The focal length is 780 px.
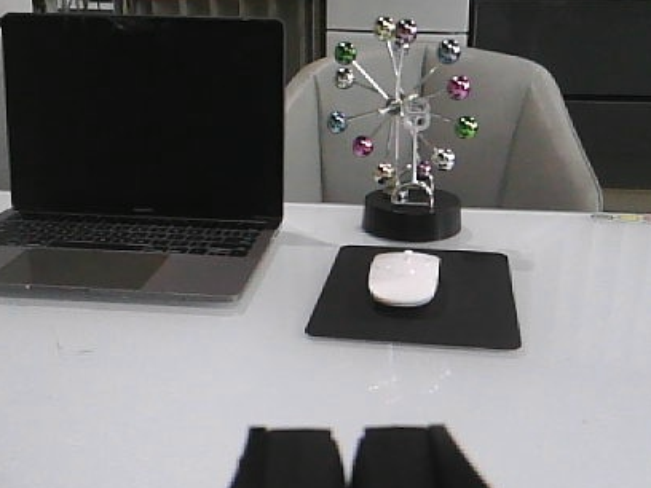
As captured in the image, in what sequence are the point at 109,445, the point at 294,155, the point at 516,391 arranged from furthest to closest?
the point at 294,155
the point at 516,391
the point at 109,445

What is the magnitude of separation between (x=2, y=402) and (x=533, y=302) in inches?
16.55

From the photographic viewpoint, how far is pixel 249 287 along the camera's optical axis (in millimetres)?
692

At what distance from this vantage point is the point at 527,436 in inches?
18.67

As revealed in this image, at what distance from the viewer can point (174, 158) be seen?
2.767ft

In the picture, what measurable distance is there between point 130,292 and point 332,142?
48.3 cm

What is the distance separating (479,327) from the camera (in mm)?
615

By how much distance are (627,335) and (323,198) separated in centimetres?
55.9

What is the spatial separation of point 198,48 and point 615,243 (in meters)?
0.471

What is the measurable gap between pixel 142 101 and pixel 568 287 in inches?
18.52

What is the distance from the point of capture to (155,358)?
0.567 metres

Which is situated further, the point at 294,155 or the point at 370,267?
the point at 294,155

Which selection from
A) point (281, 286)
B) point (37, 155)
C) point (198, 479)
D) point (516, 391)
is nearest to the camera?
point (198, 479)

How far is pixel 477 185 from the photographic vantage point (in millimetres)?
1059

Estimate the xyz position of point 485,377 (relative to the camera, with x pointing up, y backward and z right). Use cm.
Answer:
(-9.3, -54.5, 11.2)

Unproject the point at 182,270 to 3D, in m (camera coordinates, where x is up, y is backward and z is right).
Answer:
(-0.024, -0.703, -0.128)

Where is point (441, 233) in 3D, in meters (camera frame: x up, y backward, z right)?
(0.011, -0.813, 0.120)

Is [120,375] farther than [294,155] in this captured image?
No

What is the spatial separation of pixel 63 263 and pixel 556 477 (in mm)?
476

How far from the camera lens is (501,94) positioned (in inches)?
41.12

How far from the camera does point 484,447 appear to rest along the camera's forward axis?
463mm

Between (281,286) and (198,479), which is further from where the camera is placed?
(281,286)

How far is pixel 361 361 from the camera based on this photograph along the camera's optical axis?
56.4 cm
